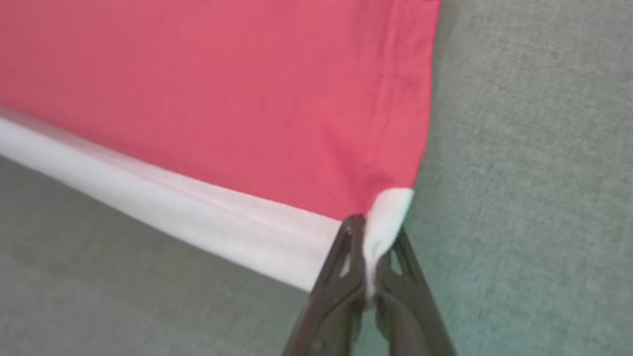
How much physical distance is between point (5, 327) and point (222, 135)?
128 millimetres

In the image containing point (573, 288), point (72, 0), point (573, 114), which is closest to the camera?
point (573, 288)

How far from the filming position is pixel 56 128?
6.41 inches

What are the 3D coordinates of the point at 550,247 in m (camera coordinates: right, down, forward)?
(0.091, 0.027, 0.141)

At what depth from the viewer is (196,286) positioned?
162 millimetres

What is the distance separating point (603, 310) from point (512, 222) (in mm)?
46

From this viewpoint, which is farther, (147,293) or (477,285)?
(147,293)

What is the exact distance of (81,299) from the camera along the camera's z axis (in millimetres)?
171

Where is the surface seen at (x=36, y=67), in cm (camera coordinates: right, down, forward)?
(-11.3, -4.5, 17.3)

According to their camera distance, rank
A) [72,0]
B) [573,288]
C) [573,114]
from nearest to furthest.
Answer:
[573,288]
[573,114]
[72,0]

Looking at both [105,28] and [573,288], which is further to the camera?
[105,28]

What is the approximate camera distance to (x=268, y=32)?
0.532 feet

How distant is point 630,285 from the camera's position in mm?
132

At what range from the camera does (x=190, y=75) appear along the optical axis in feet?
0.529

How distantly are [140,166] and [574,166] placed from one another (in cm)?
16.9

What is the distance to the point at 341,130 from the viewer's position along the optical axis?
0.140 metres

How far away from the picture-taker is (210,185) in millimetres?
143

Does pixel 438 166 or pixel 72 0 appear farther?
pixel 72 0

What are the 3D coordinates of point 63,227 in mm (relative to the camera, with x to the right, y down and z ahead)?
(-109, 22, 181)

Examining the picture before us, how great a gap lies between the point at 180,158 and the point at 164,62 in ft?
0.142

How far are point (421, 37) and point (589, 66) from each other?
8.1 centimetres

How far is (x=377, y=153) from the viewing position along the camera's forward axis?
0.130m
